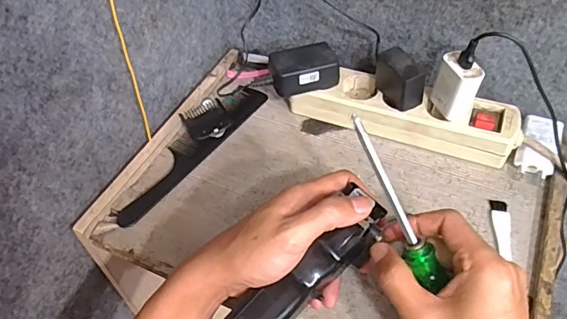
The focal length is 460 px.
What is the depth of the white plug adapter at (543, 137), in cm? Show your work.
Opposite edges: (545, 117), (531, 173)
True size ≈ 5.6 cm
Size in pixels = √((545 - 531)² + (173 - 117)²) = 58 px
Depth = focal length · true size / size in pixels = 460 · 5.6 / 58 = 44.4 cm
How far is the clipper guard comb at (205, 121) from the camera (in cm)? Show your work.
Opposite edges: (187, 132), (226, 110)
True size ≈ 5.1 cm
Size in pixels = √((226 - 187)² + (132 - 110)²) = 45 px
Depth = focal length · true size / size in pixels = 460 · 5.1 / 45 = 52.1 cm
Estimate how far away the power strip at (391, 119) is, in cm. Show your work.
Opposite edges: (291, 96), (512, 150)
True size ≈ 24.0 cm
Size in pixels = √((512 - 291)² + (150 - 96)²) = 228 px
Depth = focal length · true size / size in pixels = 460 · 24.0 / 228 = 48.4 cm
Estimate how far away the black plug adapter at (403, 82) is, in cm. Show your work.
Opposite edges: (400, 48), (400, 111)
True size ≈ 6.4 cm
Size in pixels = 111 - 48 = 63 px
Depth = focal length · true size / size in pixels = 460 · 6.4 / 63 = 46.7 cm
